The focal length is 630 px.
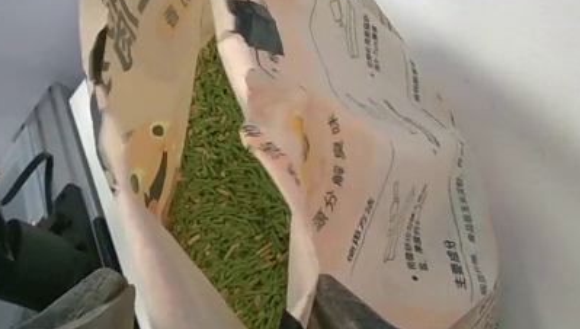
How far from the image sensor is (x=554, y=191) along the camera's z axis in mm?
269

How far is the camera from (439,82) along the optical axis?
0.335 metres

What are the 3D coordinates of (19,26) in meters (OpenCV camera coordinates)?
(-0.288, -0.146, 0.649)

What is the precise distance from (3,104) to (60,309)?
2.122 ft

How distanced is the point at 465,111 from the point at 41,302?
1.099 ft

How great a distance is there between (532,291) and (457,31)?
5.80 inches

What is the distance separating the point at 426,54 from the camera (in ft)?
1.146

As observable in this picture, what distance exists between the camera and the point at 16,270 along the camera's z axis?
43.6 centimetres

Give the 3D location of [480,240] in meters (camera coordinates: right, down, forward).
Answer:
(0.065, 0.027, 0.222)

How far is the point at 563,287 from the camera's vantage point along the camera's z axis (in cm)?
24.9

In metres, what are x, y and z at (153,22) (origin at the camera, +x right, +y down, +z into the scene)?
(-0.036, -0.037, 0.164)

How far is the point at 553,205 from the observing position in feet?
0.877

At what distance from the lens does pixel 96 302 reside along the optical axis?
117 millimetres

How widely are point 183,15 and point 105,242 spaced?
0.360 m

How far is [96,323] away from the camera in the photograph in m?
0.105

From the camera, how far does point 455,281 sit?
19.9cm
